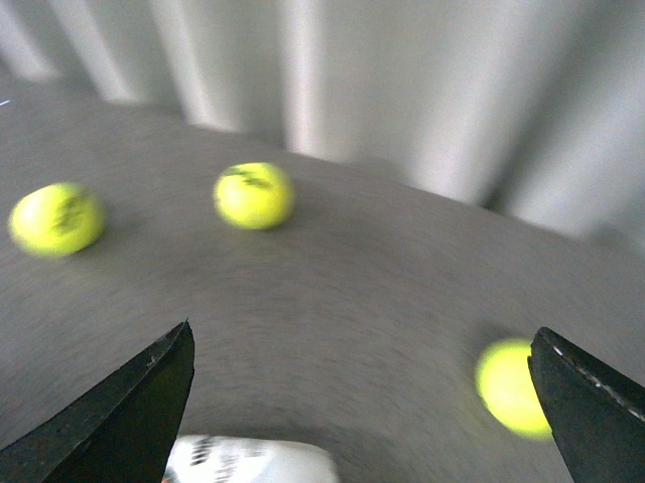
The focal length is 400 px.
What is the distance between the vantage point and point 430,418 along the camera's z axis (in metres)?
0.322

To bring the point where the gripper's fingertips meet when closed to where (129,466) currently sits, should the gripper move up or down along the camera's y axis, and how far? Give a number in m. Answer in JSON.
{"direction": "down", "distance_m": 0.018}

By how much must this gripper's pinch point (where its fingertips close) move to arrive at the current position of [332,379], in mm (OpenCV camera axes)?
(0, 91, 239)

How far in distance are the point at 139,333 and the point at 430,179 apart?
1.162ft

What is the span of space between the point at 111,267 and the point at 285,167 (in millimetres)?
224

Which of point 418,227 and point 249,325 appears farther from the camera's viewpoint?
point 418,227

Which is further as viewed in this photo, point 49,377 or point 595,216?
point 595,216

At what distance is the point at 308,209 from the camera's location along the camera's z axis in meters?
0.453

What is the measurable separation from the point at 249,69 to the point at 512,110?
11.26 inches

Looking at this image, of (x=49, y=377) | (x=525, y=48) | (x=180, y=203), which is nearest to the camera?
(x=525, y=48)

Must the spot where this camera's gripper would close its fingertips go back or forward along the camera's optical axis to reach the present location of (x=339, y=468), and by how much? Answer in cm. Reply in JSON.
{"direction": "forward", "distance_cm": 19.9}

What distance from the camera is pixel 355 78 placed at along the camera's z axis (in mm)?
397

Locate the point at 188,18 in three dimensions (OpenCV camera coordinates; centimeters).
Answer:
(-13.1, -22.4, 39.0)

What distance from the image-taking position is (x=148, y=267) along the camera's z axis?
406mm

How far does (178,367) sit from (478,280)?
0.365 m

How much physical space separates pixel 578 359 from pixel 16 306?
458mm

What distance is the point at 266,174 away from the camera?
392mm

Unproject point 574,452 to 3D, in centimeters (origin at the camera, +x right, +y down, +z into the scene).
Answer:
(5.4, 4.4, 8.5)

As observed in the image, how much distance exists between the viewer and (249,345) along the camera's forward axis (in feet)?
1.173

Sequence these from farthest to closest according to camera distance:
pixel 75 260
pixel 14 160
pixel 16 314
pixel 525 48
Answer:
pixel 14 160 > pixel 75 260 > pixel 16 314 > pixel 525 48

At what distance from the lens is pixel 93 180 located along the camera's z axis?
0.479 meters

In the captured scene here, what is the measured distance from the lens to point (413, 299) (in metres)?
0.387

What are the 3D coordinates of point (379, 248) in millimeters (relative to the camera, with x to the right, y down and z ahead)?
(59, 2, 424)

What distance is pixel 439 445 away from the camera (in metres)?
0.310

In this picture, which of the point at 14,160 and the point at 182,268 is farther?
the point at 14,160

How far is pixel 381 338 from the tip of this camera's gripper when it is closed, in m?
0.273

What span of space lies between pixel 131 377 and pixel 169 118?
0.541 m
